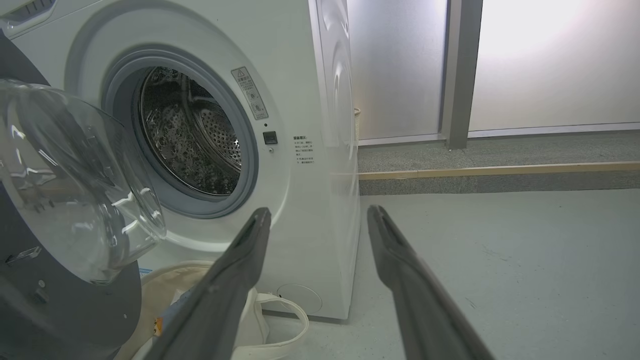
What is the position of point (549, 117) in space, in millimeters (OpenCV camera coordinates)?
(1050, -272, 1080)

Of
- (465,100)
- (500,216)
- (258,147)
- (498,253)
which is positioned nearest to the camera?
(258,147)

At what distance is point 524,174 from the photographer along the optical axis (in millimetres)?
975

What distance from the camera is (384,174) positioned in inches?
42.71

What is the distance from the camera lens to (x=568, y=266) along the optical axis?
0.664m

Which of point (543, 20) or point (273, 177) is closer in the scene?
point (273, 177)

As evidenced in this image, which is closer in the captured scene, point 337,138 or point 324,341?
point 337,138

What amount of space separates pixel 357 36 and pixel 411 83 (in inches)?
12.21

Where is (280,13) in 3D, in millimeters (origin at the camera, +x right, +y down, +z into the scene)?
(-49, -213, 316)

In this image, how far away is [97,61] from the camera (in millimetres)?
422

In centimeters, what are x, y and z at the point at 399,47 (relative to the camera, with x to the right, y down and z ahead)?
(34.0, -54.7, 103.0)

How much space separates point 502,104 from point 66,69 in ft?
4.826

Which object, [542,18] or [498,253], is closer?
[498,253]

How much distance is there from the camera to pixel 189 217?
1.819 ft

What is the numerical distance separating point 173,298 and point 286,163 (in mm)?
457

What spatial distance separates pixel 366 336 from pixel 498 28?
121.9cm

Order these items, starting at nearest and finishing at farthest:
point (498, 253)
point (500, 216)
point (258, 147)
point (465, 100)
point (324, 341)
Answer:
point (258, 147) → point (324, 341) → point (498, 253) → point (500, 216) → point (465, 100)

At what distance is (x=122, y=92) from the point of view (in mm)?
454

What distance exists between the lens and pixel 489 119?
1147mm

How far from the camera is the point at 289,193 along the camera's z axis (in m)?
0.437

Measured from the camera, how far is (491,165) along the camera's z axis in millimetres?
993

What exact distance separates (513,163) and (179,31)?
1.185 metres

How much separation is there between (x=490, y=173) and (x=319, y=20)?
3.259 ft
